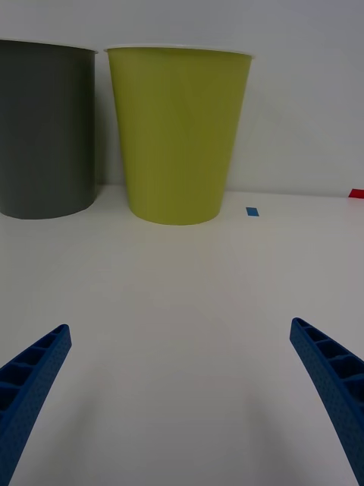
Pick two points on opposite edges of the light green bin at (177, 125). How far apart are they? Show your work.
True size ≈ 22.7 cm
Edge pixels: (178, 47), (178, 224)
Apparent size = 224 - 47 = 177 px
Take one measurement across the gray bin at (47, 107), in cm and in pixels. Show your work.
True size ≈ 22.6 cm
Edge pixels: (47, 44), (47, 217)
Apparent size = 217 - 44 = 173 px
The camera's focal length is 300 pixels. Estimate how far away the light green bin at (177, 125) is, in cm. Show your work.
Depth = focal length · true size / apparent size = 300 · 22.7 / 177 = 38.5 cm
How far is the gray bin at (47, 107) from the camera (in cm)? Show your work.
Depth = focal length · true size / apparent size = 300 · 22.6 / 173 = 39.2 cm
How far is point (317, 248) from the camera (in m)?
0.414
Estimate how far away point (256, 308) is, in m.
0.298
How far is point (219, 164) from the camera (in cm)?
42.9
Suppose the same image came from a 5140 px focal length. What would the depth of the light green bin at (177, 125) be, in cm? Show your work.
Depth = focal length · true size / apparent size = 5140 · 22.7 / 177 = 659.2 cm
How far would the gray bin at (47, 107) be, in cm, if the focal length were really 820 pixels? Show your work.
Depth = focal length · true size / apparent size = 820 · 22.6 / 173 = 107.1 cm
